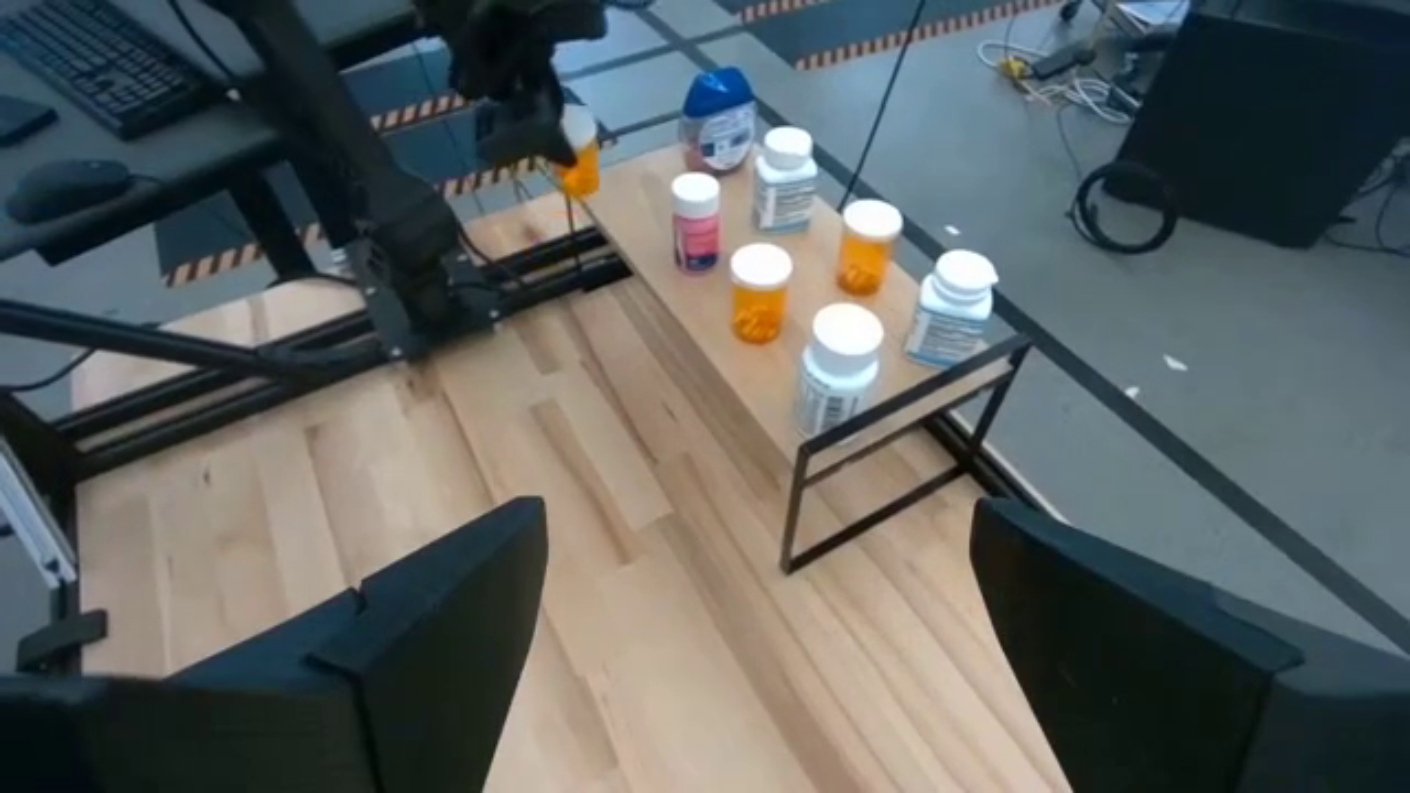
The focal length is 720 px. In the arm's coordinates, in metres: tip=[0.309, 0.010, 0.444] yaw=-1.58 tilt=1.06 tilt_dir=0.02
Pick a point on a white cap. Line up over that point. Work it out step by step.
White cap: pixel (849, 331)
Spot straight below the gripper: below the picture
Gap right in the picture ≈ 0.071 m
Gap up in the picture ≈ 0.261 m
Picture right, in the arm's axes = (cos(yaw), sin(yaw)) = (cos(-1.58), sin(-1.58)) = (-0.009, -1.000)
Picture up, in the arm's axes = (-sin(yaw), cos(yaw)) = (1.000, -0.009)
Move = gap right × picture right + gap up × picture up = 0.071 × (-0.009, -1.000) + 0.261 × (1.000, -0.009) = (0.260, -0.073) m
New position = tip + move = (0.309, 0.010) + (0.260, -0.073) = (0.569, -0.063) m
Length of the move = √(0.260² + (-0.073)²) = 0.270 m
Already lined up (within 0.02 m)? 0.270 ≥ 0.02, so no
